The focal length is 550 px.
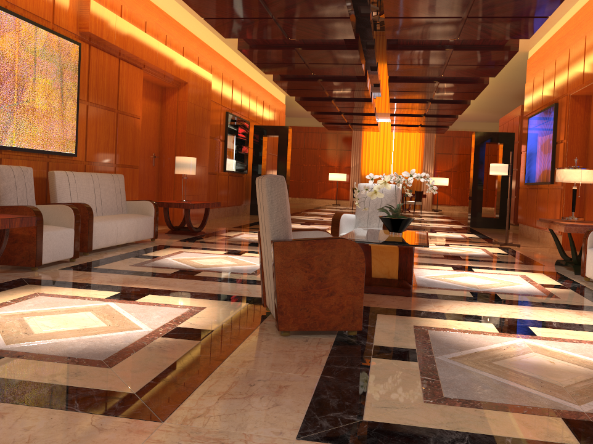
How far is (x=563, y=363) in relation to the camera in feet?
9.86

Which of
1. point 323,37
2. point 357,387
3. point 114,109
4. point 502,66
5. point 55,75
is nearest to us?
point 357,387

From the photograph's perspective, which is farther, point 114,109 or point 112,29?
point 114,109

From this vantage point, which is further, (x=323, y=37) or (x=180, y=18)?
(x=180, y=18)

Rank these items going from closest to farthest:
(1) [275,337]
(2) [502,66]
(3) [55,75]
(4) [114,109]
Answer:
1. (1) [275,337]
2. (3) [55,75]
3. (4) [114,109]
4. (2) [502,66]

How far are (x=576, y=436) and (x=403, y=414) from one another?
65cm

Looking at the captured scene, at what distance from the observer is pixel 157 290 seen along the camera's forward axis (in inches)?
175

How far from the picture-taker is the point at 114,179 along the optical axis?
7.49m

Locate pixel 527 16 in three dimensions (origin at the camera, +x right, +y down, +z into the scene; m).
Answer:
(3.07, -2.73, 7.09)

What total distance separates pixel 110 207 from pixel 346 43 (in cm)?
489

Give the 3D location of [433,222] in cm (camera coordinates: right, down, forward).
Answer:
(398, 0, 1588)

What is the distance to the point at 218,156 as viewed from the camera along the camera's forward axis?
41.8 feet

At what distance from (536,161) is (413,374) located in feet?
30.5

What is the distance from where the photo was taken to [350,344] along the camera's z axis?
3.19 metres

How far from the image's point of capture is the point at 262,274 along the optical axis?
3830 mm

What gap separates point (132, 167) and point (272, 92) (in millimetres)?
10099

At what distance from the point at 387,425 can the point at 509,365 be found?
1.12 m

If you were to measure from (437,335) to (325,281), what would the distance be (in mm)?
827

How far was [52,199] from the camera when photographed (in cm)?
625

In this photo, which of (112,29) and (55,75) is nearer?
(55,75)

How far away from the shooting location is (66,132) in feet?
22.2

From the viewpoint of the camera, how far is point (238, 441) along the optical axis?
6.40 ft

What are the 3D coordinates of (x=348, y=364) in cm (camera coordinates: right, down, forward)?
(27, 73, 284)
